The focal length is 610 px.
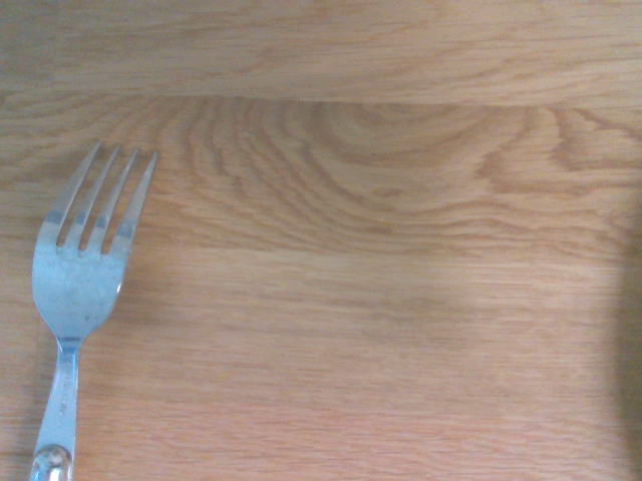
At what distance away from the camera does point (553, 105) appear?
194 mm

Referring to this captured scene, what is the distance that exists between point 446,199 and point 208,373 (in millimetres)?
93

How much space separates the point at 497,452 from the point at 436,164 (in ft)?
0.298

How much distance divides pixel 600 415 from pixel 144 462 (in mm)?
141

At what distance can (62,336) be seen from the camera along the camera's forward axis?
0.596 ft

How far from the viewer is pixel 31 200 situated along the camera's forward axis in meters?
0.201

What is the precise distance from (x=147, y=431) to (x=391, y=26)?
15.1 centimetres

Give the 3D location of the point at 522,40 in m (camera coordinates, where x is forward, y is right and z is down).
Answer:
(0.196, 0.064, -0.062)

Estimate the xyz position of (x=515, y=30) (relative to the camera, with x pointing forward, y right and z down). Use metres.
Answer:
(0.197, 0.062, -0.066)

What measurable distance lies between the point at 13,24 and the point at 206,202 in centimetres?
8.9

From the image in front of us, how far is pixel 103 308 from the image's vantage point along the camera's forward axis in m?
0.183

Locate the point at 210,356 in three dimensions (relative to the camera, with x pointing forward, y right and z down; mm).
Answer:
(193, -36, 39)

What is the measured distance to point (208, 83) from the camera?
0.200 m

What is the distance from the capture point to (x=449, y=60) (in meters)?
0.197

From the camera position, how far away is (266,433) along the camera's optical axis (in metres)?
0.191

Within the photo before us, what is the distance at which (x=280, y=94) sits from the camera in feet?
0.651

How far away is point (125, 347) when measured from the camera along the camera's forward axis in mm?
194
